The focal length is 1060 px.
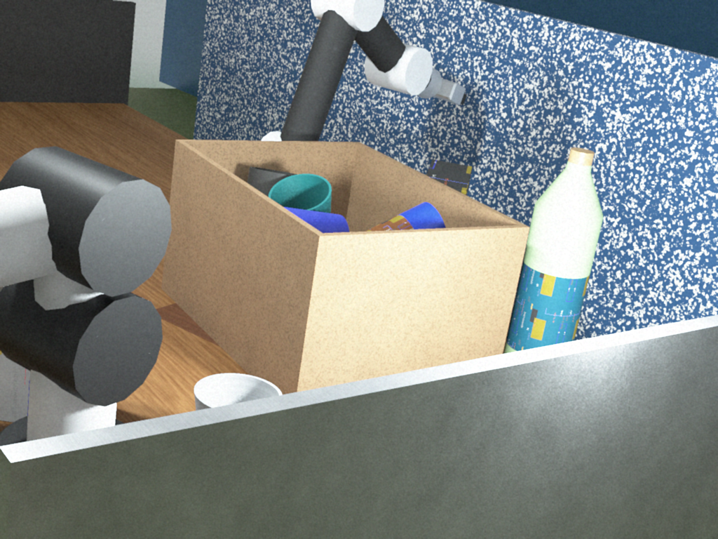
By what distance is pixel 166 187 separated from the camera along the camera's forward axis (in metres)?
2.009

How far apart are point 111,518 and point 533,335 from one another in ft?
2.597

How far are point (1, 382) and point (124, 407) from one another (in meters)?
0.141

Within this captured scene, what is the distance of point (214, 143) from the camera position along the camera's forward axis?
147.1cm

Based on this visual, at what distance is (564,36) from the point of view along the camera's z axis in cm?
177.7

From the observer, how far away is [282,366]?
4.012 feet

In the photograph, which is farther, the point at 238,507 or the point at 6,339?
the point at 6,339

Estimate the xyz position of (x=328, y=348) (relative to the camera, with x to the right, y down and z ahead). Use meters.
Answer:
(-0.035, 0.089, 1.199)

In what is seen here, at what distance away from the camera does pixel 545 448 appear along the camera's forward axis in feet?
3.133

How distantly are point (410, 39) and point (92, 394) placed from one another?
1.326 m

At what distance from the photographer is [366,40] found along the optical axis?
167.7cm

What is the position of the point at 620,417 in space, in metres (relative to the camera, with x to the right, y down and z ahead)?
(0.251, 0.142, 1.012)

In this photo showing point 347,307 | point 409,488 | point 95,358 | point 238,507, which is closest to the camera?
point 238,507

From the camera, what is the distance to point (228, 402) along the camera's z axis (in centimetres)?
111.9

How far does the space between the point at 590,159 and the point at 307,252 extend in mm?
401

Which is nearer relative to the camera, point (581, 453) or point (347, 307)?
point (581, 453)

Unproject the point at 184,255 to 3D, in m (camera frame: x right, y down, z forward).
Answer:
(-0.238, -0.019, 1.443)

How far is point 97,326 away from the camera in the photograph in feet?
3.014

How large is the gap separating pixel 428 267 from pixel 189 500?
1.874ft

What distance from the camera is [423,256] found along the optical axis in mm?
1225

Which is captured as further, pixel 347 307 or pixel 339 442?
pixel 347 307

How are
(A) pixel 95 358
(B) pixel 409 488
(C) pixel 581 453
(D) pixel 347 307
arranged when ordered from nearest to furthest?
(B) pixel 409 488
(A) pixel 95 358
(C) pixel 581 453
(D) pixel 347 307

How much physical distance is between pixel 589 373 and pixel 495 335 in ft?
1.257
